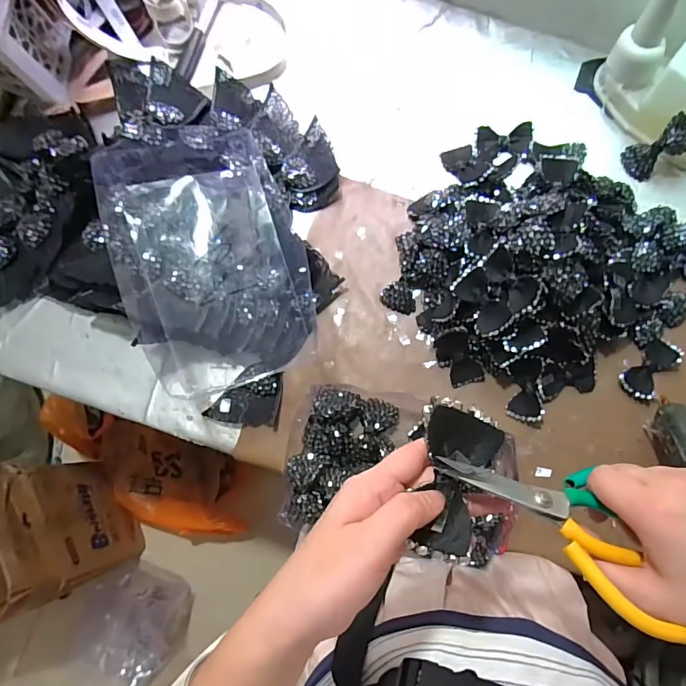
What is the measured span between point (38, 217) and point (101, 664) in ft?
3.837

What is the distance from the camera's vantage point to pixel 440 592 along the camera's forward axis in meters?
0.399

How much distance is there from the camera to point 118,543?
4.173 ft

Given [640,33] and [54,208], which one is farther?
[54,208]

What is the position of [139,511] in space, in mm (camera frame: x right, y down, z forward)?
(-547, 481, 1276)

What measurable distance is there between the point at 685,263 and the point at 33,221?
0.967 meters

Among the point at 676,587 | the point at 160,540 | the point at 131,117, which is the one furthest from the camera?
the point at 160,540

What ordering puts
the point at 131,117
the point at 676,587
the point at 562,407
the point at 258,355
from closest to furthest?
the point at 676,587, the point at 562,407, the point at 258,355, the point at 131,117

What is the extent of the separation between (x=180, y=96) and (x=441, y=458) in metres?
0.752

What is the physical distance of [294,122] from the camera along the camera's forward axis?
0.771m

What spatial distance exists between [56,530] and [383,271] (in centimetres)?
101.6

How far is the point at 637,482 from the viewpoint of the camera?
9.35 inches

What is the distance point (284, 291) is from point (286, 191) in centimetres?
15.7

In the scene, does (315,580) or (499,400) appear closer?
(315,580)

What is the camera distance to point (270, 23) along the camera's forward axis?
82.6 cm

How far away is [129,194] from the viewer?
2.175 ft

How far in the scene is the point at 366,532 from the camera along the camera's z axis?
220 millimetres

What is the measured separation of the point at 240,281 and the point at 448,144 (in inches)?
15.24

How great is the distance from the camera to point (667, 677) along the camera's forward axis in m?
0.903

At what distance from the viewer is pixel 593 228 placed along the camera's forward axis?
0.540 metres

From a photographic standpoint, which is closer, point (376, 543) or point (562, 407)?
point (376, 543)

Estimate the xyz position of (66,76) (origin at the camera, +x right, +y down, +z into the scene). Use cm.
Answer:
(-42.5, -40.9, 86.3)

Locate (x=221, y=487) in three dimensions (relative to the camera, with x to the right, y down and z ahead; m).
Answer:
(-0.329, 0.421, 1.279)
